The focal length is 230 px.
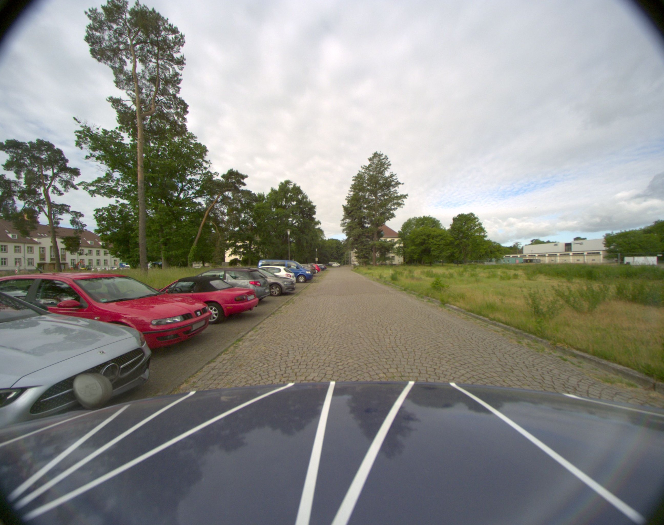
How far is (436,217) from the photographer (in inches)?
3119

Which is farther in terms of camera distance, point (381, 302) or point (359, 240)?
point (359, 240)

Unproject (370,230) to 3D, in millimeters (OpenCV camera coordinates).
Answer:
(9147, -8637, 57649)

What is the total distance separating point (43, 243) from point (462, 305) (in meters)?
121

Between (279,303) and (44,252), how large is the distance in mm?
113629

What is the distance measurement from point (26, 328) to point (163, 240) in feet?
145

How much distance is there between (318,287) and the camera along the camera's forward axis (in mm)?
16642

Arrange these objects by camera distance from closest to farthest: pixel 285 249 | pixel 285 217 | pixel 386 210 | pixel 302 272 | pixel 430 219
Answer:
1. pixel 302 272
2. pixel 386 210
3. pixel 285 249
4. pixel 285 217
5. pixel 430 219

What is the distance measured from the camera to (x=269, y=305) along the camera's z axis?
32.3 feet

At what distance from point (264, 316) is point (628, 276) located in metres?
20.4

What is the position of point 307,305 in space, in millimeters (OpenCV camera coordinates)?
(-1072, 1659, 9513)

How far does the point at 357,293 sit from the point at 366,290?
1.99 metres

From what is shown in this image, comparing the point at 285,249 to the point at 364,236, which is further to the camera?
the point at 285,249

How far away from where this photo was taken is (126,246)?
57.9m

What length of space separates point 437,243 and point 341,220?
25541 millimetres

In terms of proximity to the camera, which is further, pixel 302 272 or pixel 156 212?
pixel 156 212

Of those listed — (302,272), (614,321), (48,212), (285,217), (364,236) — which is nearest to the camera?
(614,321)

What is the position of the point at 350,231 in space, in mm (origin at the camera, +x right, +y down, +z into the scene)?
(4438, -8895, 62209)

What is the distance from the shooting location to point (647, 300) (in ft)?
22.8

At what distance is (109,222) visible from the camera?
58228mm

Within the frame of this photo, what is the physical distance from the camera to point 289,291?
1177 centimetres

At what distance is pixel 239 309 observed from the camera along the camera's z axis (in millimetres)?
6293

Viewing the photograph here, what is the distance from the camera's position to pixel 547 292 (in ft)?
36.6
